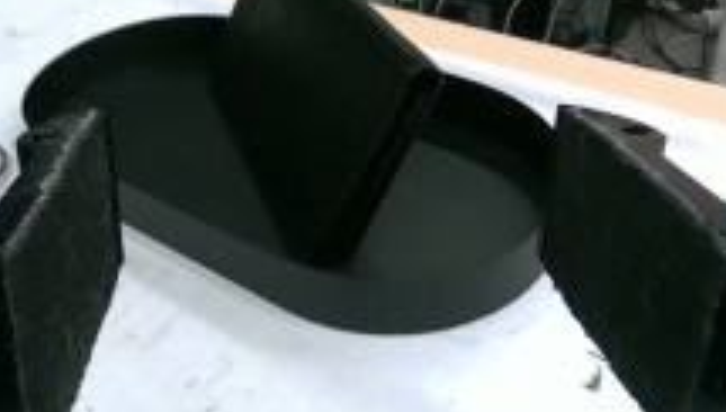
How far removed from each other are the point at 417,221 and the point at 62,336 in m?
0.261

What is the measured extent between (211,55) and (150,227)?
16.9 centimetres

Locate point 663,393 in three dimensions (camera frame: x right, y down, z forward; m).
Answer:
(0.034, 0.021, 0.089)

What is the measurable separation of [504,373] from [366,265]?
7.4cm

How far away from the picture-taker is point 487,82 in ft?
1.462

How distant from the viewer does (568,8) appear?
5.734 ft

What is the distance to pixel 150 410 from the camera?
0.258 metres

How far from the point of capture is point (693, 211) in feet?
0.273

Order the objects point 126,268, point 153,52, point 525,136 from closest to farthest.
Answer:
point 126,268, point 525,136, point 153,52

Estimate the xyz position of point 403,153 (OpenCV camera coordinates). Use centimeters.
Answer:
(1.5, -2.0, 29.0)

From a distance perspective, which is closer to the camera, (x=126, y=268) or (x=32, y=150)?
(x=32, y=150)

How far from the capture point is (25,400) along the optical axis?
0.241ft

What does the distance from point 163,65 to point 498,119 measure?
0.215 meters

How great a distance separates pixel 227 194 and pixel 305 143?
54 millimetres

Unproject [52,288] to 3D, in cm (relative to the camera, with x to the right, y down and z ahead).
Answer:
(-3.6, 1.0, 8.1)

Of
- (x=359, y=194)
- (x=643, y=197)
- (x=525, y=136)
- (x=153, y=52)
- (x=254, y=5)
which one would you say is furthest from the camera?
(x=153, y=52)

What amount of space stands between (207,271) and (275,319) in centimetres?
4.2

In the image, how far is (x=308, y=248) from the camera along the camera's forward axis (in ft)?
1.027

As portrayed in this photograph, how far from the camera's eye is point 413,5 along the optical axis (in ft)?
6.007

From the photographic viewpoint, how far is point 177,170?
0.371m

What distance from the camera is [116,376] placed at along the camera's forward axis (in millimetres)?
269

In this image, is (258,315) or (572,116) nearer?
(572,116)

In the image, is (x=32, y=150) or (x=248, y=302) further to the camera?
(x=248, y=302)
